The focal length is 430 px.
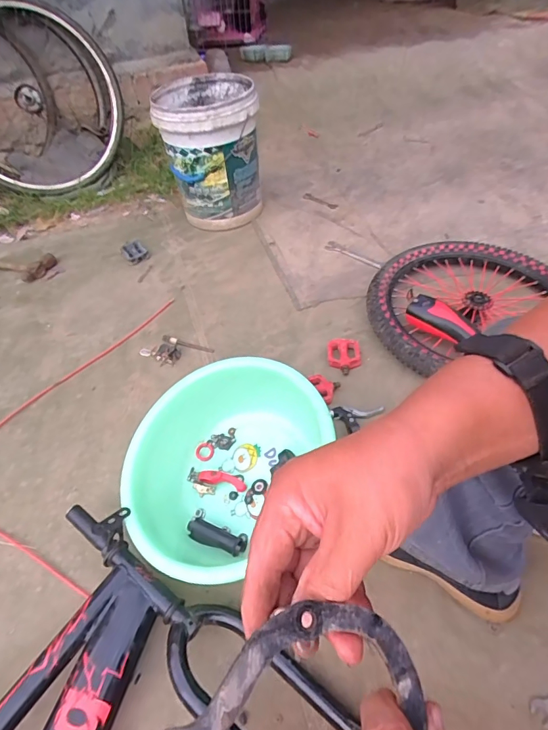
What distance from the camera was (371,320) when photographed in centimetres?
102.6

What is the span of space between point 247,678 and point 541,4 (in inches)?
110.06

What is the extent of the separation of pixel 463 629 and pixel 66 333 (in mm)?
1061

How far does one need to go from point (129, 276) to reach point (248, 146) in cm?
53.0

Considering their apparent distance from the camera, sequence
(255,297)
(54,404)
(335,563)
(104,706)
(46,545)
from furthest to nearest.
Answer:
1. (255,297)
2. (54,404)
3. (46,545)
4. (104,706)
5. (335,563)

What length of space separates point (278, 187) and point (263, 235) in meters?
0.305

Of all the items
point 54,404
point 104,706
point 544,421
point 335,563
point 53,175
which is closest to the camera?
point 335,563

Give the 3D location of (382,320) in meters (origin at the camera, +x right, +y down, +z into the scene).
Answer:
(0.248, -0.103, 0.976)

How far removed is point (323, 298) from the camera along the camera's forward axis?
1.167 meters

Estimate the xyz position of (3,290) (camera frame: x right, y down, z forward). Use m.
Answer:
(-0.789, -0.217, 1.241)

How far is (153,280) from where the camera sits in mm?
1245

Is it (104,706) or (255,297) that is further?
(255,297)

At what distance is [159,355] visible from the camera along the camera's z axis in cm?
102.4

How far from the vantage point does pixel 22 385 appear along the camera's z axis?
3.238 feet

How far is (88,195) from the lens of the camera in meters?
1.576

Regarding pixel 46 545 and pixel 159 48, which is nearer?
pixel 46 545

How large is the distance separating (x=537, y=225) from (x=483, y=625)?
1.094 meters

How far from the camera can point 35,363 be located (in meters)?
1.054

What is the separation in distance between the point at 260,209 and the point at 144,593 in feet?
3.973

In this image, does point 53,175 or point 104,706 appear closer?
point 104,706

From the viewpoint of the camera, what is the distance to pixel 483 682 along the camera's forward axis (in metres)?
0.581

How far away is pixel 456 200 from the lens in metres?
1.395

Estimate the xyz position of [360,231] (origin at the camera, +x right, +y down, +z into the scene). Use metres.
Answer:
(0.272, -0.420, 1.338)
